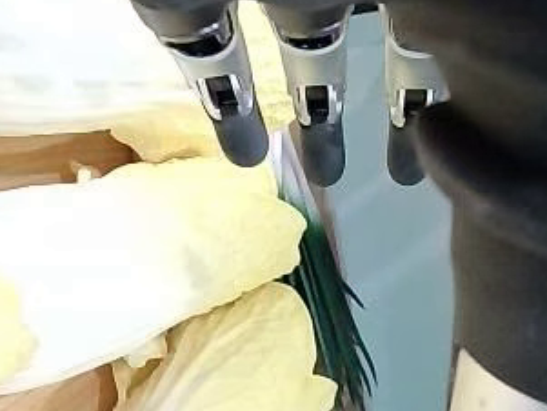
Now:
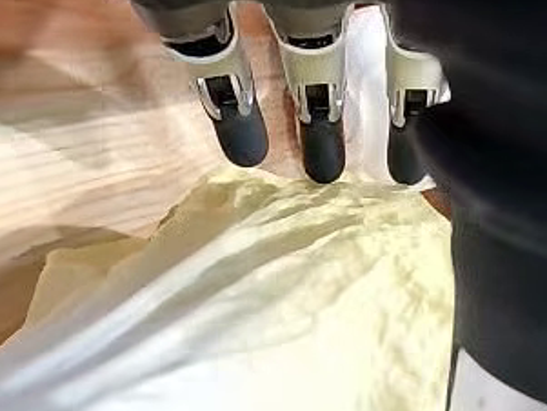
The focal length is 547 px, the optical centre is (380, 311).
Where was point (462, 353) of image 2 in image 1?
on the gripper
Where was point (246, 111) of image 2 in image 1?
on the gripper
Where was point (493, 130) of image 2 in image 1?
on the gripper
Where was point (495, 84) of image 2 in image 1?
on the gripper
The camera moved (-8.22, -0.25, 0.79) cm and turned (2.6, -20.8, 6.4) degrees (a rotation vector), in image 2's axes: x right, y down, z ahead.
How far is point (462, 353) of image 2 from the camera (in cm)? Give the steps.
Match in image 1: it moves with the camera, so can't triangulate
Depth ~ 7.6 cm
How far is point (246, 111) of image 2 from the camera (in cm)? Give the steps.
Match in image 1: it moves with the camera, so can't triangulate
Depth ~ 17.0 cm
